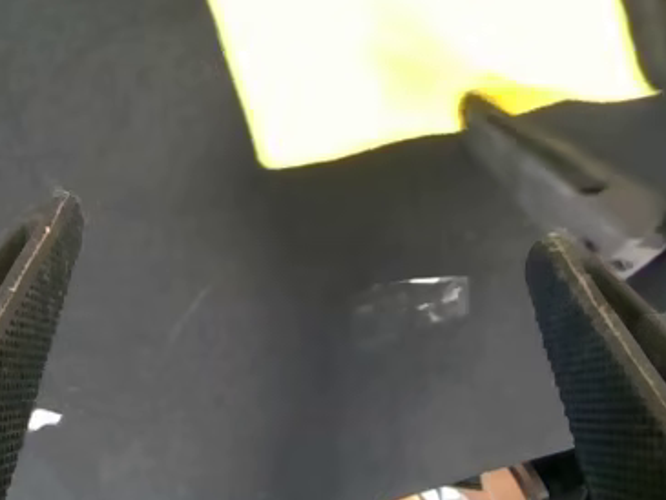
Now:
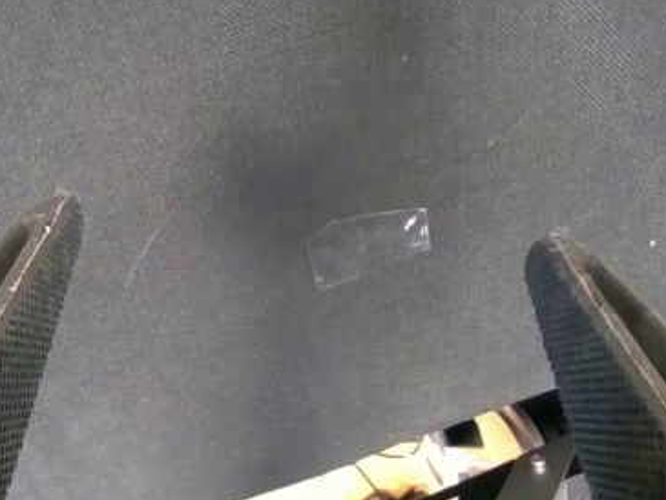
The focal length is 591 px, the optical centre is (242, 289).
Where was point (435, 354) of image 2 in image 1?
[462, 413]
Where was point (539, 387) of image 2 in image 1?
[558, 447]
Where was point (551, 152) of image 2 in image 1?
hidden
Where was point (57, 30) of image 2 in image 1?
[132, 95]
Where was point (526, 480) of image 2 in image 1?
out of view
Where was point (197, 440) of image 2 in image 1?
[225, 485]
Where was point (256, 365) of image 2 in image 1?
[289, 416]
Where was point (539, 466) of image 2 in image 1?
out of view
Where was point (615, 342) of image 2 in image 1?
on the gripper
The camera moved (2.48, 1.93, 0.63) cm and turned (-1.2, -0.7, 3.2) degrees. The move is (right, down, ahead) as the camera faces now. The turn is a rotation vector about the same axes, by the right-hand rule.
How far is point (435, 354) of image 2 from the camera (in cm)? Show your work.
Same point in image 1: (462, 413)
Lens distortion: small
With the camera's turn undone = (462, 413) rotated by (1.2, 0.7, -3.2) degrees = (476, 388)
Shift in x = 476 - 435 = 41 px
Pixels from centre = 476 - 242 = 234 px
Depth = (focal length * move right - pixels from centre * move ahead) / shift = (591 * 2.48 - 234 * 0.63) / 41 = (1465.68 - 147.42) / 41 = 1318.26 / 41 = 32.2 cm
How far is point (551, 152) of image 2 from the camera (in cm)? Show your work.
Same point in image 1: hidden, so can't triangulate
Depth ~ 26.9 cm
